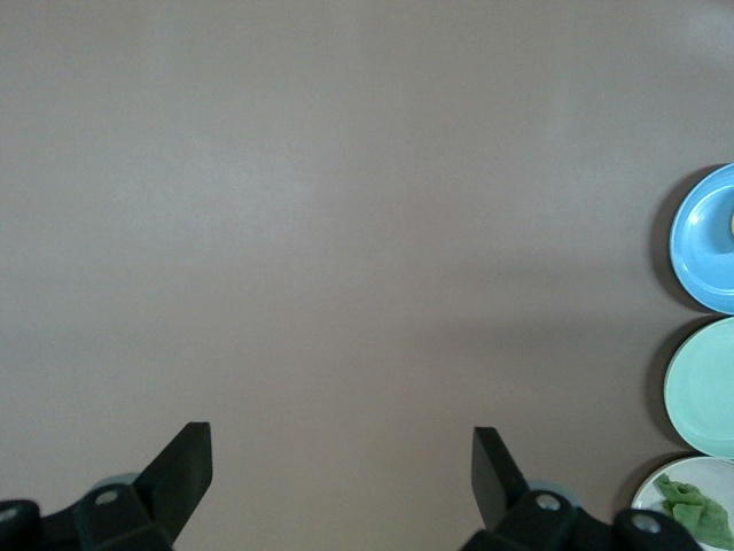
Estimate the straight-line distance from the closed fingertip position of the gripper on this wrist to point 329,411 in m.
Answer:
0.473

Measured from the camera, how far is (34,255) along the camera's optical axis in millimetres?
601

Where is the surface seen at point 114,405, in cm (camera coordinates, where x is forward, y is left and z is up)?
(62.4, 36.3, -17.7)

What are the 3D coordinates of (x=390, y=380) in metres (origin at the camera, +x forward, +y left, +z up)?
(0.613, -0.027, -0.138)

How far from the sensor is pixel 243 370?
615 mm

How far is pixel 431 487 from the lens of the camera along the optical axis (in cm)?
63.0

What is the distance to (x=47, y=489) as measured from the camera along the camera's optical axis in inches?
25.19

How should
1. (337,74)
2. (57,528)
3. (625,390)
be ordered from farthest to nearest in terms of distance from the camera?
(625,390), (337,74), (57,528)

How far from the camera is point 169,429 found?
2.055 feet

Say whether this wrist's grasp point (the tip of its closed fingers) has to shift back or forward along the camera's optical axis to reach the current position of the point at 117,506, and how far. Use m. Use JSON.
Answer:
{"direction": "back", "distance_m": 0.063}

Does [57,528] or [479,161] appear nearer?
[57,528]

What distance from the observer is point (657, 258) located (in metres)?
0.589

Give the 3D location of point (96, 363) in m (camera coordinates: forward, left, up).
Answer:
(0.617, 0.383, -0.116)

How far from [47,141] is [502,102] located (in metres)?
0.600

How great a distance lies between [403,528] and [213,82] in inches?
26.26

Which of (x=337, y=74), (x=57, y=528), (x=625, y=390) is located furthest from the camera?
(x=625, y=390)

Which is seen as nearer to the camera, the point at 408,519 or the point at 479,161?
the point at 479,161

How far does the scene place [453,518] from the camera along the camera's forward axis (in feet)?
2.083

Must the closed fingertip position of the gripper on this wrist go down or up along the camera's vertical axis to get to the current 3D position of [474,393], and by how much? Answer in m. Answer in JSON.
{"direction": "down", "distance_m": 0.093}

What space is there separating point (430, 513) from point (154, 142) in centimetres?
63.8

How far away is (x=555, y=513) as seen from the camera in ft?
0.328

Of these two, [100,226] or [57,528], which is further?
[100,226]

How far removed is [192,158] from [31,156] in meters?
0.216

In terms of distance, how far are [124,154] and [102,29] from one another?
158 millimetres

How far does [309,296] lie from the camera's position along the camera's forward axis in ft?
1.973

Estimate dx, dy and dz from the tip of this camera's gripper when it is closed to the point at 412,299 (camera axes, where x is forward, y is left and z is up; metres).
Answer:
(0.435, -0.066, 0.037)

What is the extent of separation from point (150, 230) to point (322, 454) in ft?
1.274
